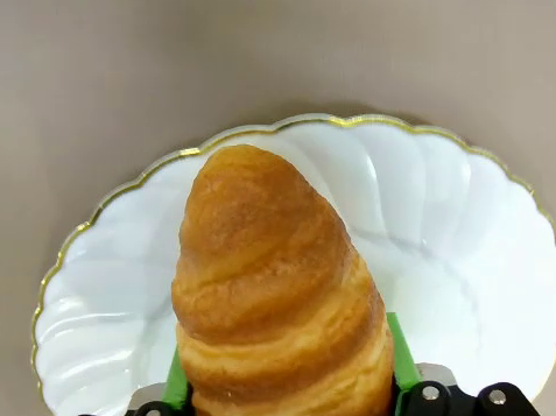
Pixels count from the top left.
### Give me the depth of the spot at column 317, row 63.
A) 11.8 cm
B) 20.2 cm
A)

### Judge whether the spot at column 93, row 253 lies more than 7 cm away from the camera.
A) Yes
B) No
A)

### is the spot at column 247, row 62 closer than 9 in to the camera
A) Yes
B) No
A)

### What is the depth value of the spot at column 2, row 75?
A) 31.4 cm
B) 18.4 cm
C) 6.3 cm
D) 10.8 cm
D)

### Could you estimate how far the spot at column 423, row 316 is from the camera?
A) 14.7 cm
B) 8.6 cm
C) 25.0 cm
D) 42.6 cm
A)

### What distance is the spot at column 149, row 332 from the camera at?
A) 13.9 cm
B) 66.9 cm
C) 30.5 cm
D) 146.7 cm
A)

